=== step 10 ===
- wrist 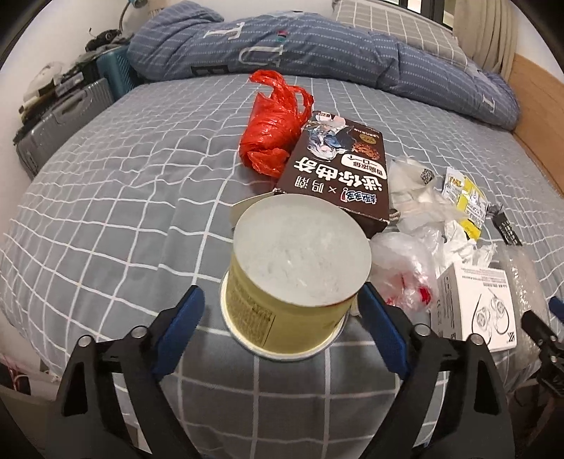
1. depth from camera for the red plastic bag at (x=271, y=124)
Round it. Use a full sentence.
From the lens, the red plastic bag at (x=271, y=124) is about 0.20 meters away.
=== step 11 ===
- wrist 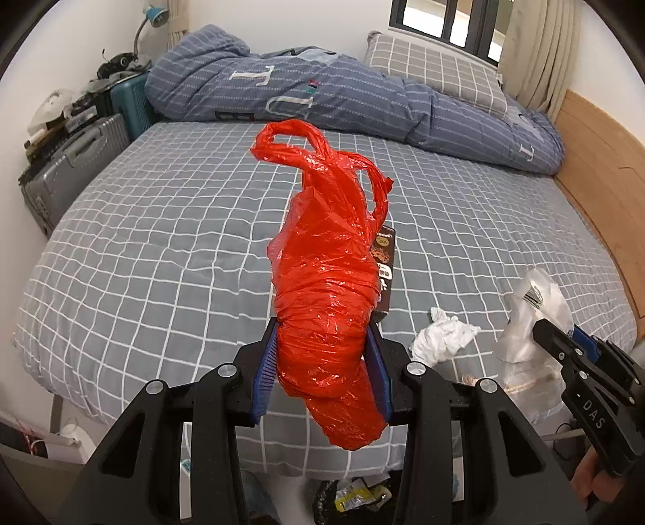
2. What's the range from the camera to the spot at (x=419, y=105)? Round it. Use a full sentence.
The spot at (x=419, y=105) has a depth from the camera of 0.63 meters.
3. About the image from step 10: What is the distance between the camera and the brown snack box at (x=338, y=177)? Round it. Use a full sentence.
Seen from the camera, the brown snack box at (x=338, y=177) lies at a depth of 0.17 meters.
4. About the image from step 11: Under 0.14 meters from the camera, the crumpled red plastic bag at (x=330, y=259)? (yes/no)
Yes
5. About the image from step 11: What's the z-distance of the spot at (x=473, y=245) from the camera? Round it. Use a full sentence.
The camera is separated from the spot at (x=473, y=245) by 0.44 meters.
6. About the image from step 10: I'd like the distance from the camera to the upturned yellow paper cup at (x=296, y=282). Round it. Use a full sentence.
The upturned yellow paper cup at (x=296, y=282) is at a depth of 0.08 meters.
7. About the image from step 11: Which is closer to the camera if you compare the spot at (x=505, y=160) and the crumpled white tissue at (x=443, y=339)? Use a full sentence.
Depth-wise, of the spot at (x=505, y=160) and the crumpled white tissue at (x=443, y=339), the nearer is the crumpled white tissue at (x=443, y=339).
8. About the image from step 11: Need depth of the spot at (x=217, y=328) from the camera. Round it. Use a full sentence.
The camera is separated from the spot at (x=217, y=328) by 0.28 meters.
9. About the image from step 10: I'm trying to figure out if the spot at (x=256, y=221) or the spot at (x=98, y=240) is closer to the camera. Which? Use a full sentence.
Of the spot at (x=98, y=240) and the spot at (x=256, y=221), the one nearer the lens is the spot at (x=256, y=221).
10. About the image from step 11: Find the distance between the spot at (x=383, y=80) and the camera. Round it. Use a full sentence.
The image puts the spot at (x=383, y=80) at a depth of 0.61 meters.
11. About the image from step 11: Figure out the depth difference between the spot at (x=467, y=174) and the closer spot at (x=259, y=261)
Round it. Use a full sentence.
The additional distance from the camera to the spot at (x=467, y=174), beyond the spot at (x=259, y=261), is 0.32 meters.
